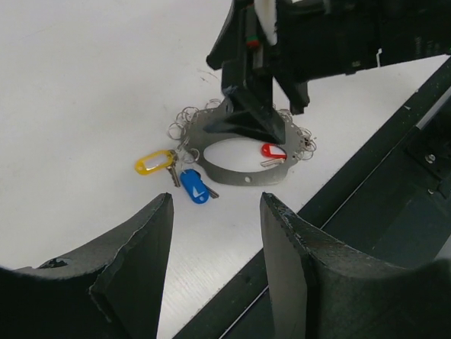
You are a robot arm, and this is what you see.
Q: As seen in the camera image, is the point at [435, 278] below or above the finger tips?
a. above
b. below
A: b
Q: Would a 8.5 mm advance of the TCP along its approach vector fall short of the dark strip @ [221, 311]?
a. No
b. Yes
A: b
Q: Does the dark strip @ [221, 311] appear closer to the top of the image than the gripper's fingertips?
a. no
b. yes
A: a
